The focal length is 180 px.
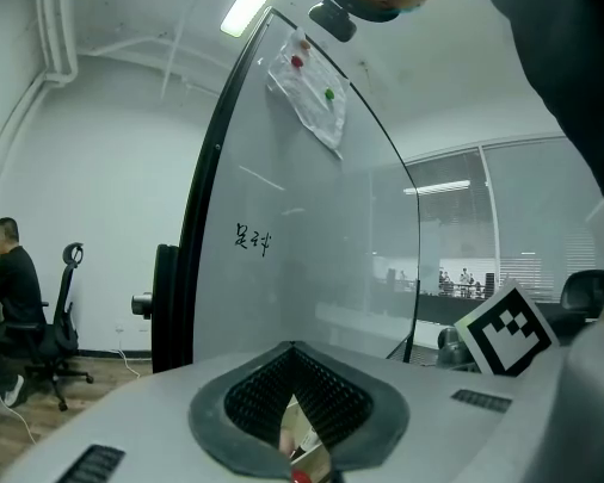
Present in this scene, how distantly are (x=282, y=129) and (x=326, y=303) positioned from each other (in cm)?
29.4

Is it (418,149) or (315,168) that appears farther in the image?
(418,149)

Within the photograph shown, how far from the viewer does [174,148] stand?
1698 mm

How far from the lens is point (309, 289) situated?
274 millimetres

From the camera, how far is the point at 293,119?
0.869 feet

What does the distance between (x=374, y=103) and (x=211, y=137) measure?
3.10 metres

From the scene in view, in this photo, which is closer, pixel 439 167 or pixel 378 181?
pixel 378 181

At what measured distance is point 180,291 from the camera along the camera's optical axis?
142mm

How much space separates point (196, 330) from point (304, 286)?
6.38 inches

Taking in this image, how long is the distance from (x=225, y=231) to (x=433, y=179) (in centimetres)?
223.6

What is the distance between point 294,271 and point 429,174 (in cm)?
219.1

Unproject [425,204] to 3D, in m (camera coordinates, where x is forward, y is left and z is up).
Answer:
(1.716, -1.318, 0.409)

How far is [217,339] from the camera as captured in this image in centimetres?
16.4

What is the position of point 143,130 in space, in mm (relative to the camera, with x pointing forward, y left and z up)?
(1426, 1729, 1279)

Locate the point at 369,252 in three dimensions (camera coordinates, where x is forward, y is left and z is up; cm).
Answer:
(44.9, -17.4, -2.6)

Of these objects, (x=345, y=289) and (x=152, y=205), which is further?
(x=152, y=205)

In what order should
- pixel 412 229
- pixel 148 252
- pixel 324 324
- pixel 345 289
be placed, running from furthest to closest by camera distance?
pixel 148 252
pixel 412 229
pixel 345 289
pixel 324 324

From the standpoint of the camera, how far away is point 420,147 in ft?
5.82

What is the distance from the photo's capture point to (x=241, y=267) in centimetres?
19.3

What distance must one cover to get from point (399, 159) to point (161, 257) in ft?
3.20

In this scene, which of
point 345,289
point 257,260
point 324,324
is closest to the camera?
point 257,260

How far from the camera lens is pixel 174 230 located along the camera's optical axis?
1.68 m

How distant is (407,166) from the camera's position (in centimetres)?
190.3
